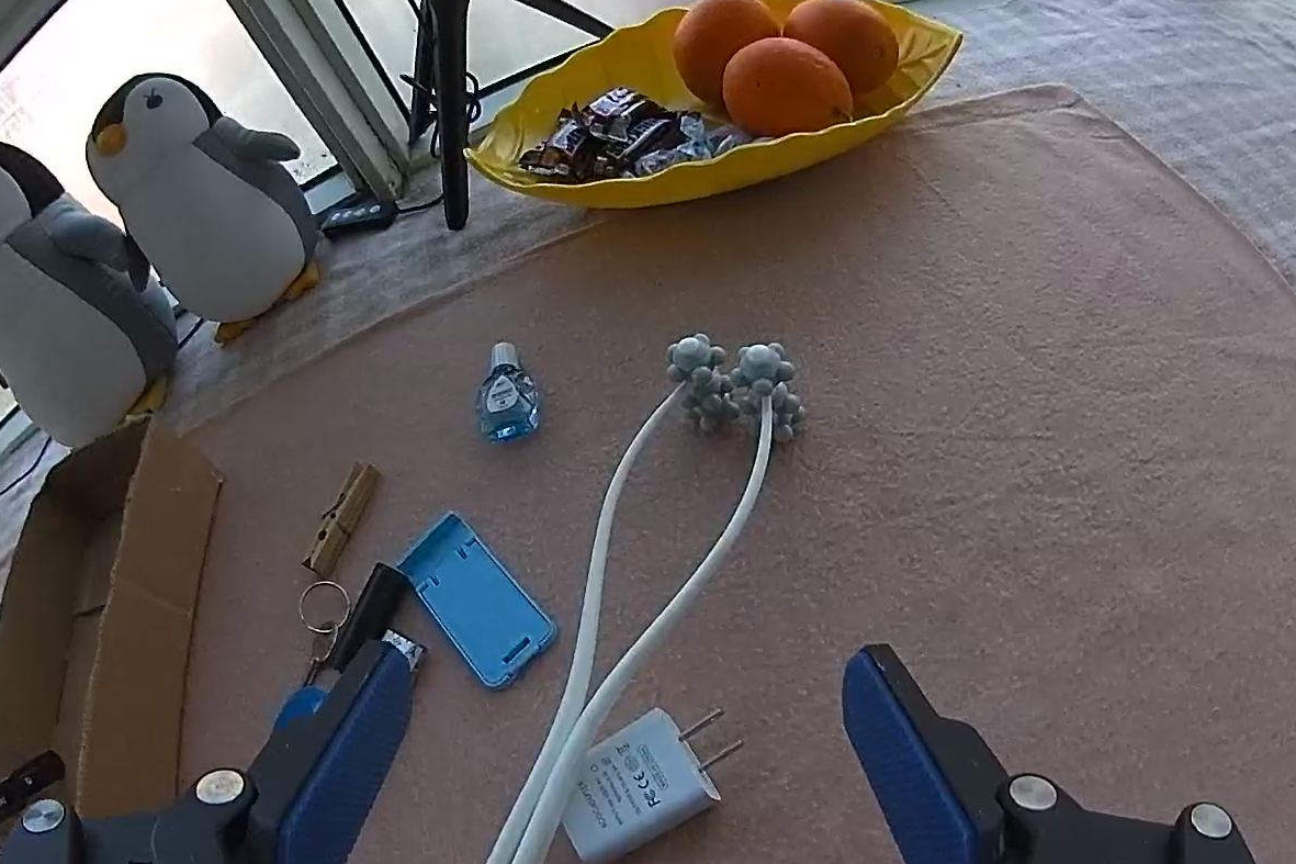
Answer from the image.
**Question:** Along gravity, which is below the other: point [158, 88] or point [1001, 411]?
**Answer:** It's point [1001, 411].

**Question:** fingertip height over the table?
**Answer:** The drop is 108 mm.

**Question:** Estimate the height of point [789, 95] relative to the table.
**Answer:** Its height is 50 mm.

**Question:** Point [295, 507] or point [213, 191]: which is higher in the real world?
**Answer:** It's point [213, 191].

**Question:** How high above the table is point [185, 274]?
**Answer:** It's 68 mm up.

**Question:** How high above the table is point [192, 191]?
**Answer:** Its height is 117 mm.

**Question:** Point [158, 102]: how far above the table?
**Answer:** Its height is 184 mm.

